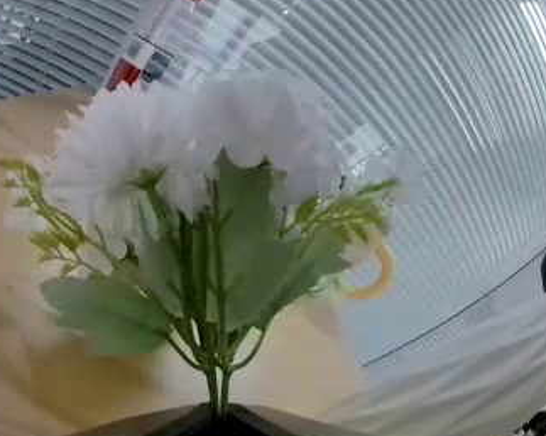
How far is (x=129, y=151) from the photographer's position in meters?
0.09

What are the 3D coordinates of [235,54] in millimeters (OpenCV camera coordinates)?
(-52, -281, 419)

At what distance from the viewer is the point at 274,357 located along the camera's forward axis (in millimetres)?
227

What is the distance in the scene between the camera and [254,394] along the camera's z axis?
17.3 centimetres

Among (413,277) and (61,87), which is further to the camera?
(413,277)

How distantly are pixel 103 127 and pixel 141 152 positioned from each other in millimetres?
20

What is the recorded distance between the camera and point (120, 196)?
0.282 ft

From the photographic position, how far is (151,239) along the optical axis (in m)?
0.09

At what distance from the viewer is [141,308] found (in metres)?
0.09

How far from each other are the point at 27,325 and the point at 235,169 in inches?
5.22

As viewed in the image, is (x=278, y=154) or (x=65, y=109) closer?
(x=278, y=154)

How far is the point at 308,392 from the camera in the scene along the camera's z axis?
0.730ft

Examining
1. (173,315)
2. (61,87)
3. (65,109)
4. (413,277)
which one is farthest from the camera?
(413,277)

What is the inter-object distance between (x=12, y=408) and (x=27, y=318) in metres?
0.05

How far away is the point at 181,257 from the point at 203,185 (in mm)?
27

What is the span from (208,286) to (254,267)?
0.02 meters

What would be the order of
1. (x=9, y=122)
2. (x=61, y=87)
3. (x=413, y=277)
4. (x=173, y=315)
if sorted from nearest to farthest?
1. (x=173, y=315)
2. (x=9, y=122)
3. (x=61, y=87)
4. (x=413, y=277)

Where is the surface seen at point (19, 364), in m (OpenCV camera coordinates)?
(-0.121, 0.065, 0.071)

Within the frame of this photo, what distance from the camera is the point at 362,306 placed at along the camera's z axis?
27.67 inches

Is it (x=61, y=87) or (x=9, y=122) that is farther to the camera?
(x=61, y=87)

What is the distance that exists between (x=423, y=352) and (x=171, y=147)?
1053 mm

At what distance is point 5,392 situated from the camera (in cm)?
5.7

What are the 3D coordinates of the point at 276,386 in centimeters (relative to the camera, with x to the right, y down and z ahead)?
(0.9, 14.9, 19.8)
